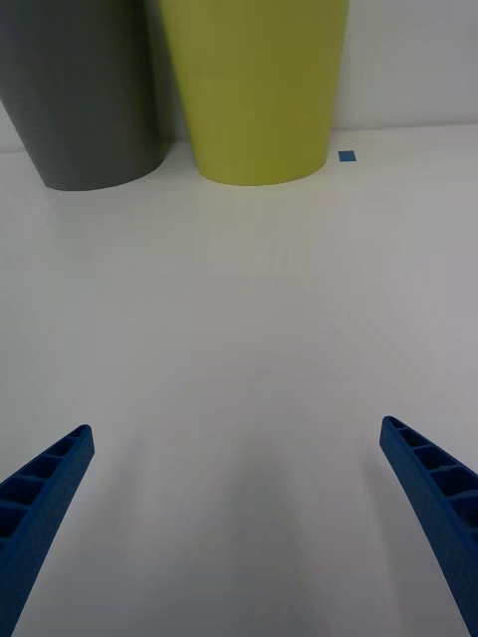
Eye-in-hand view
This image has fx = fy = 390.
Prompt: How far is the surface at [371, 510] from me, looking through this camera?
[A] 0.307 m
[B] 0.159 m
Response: B

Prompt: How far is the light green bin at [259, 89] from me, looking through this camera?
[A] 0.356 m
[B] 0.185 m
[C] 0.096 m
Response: A

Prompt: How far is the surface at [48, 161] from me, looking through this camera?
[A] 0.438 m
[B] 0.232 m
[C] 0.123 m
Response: A

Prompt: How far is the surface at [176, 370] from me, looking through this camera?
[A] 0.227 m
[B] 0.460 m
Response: A

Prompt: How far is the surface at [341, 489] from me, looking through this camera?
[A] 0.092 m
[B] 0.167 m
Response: B

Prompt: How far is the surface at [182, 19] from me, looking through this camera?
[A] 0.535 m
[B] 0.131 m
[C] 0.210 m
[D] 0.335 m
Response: D

